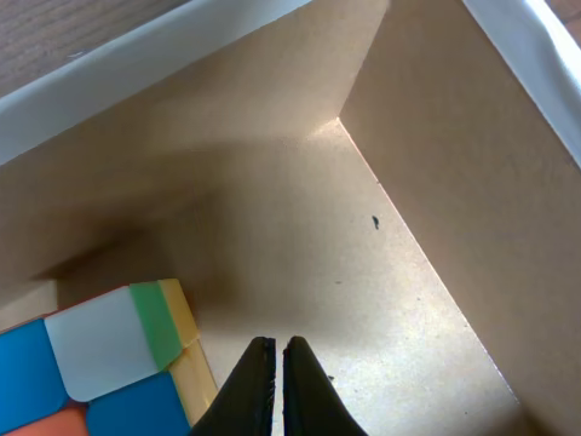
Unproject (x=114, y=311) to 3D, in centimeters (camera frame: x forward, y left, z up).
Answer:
(10.0, 4.6, -2.5)

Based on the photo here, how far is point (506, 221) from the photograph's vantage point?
0.329ft

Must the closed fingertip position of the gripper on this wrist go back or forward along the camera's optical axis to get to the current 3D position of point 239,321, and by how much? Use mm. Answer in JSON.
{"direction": "forward", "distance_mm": 57}

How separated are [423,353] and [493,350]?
0.025 metres

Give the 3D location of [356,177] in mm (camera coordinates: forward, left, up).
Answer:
(162, -27, 17)

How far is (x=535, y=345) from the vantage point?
0.392 feet

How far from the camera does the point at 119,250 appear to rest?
15.3 centimetres

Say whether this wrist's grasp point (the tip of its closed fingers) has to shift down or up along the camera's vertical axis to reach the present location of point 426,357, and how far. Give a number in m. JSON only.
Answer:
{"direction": "down", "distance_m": 0.020}

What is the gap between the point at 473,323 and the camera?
151 millimetres

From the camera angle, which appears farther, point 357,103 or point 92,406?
point 357,103

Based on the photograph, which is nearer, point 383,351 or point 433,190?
point 433,190

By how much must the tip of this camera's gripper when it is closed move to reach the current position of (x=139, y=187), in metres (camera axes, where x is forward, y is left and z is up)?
(0.016, 0.038, 0.043)

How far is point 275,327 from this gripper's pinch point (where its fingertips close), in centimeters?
5.8

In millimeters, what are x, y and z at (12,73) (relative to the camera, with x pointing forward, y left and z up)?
(162, 119, 62)

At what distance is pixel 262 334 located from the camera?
5.97 inches

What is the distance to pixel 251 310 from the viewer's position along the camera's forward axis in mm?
152

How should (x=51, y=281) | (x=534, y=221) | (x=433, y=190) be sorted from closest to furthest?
(x=534, y=221) → (x=433, y=190) → (x=51, y=281)

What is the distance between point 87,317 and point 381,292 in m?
0.105

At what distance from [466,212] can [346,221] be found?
0.173 feet

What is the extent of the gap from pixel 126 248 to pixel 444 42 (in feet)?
0.424

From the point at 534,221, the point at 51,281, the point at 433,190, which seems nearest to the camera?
the point at 534,221

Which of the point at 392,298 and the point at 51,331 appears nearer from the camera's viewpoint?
the point at 51,331

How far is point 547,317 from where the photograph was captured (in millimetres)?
107

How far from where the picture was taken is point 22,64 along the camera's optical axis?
0.163m

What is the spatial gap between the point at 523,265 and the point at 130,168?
104 mm

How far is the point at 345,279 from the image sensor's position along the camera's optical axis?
156 millimetres

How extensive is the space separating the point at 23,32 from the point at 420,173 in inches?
6.90
